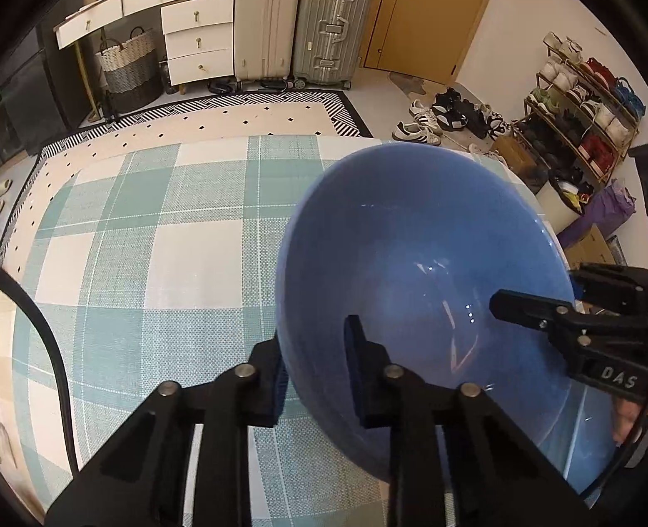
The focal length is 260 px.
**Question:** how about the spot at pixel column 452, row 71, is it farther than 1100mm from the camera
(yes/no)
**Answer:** Yes

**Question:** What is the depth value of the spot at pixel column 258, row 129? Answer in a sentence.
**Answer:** It's 1123mm away.

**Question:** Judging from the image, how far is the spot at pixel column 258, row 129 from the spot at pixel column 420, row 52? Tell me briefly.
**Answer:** About 1916mm apart.

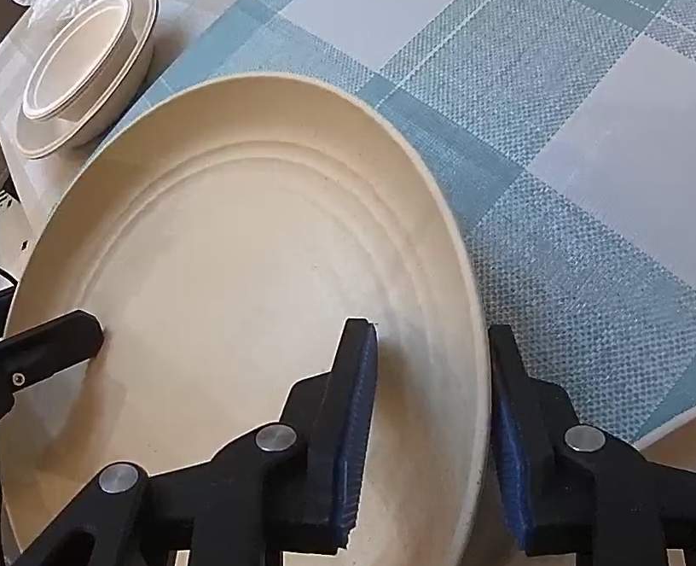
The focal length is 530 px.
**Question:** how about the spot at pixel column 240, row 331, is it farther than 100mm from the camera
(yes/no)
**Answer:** Yes

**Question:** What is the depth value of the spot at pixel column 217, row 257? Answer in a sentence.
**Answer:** It's 181mm away.

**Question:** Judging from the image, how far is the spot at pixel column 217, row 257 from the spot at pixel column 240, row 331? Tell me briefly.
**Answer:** About 28mm apart.

